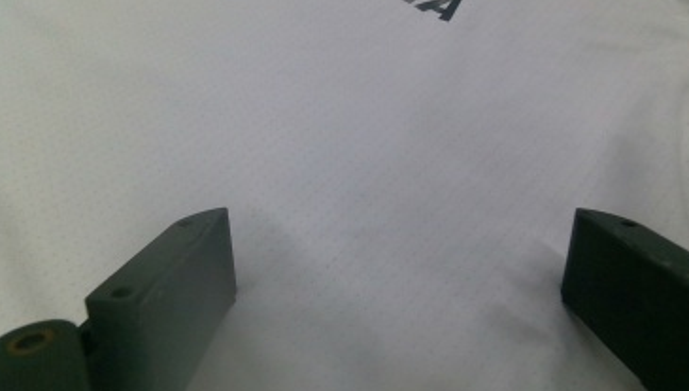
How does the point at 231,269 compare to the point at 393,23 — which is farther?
the point at 393,23

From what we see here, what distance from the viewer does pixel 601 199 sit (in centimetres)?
12.0

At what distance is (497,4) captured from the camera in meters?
0.171

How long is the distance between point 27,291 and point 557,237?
12.8 centimetres

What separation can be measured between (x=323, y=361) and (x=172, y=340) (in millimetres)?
35

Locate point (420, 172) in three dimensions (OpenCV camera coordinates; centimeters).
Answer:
(2.5, -0.7, 13.5)

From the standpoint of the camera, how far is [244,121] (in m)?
0.146

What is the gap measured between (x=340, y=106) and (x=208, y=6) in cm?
7.2

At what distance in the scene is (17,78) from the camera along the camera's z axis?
153 millimetres

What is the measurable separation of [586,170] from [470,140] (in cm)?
3.9

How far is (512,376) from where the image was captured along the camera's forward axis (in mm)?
88

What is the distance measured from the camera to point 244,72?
0.156 meters

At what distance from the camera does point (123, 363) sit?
62 millimetres

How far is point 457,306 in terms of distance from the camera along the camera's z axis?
112 mm

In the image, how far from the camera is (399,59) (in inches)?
6.23

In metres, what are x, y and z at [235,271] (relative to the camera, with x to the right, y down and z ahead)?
(-0.025, 0.017, 0.095)

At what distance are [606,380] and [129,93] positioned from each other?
170mm

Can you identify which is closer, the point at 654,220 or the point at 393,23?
the point at 654,220

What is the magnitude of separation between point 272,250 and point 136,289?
0.043 metres

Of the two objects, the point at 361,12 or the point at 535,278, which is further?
the point at 361,12

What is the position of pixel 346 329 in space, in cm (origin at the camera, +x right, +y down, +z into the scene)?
(0.1, 3.6, 11.0)
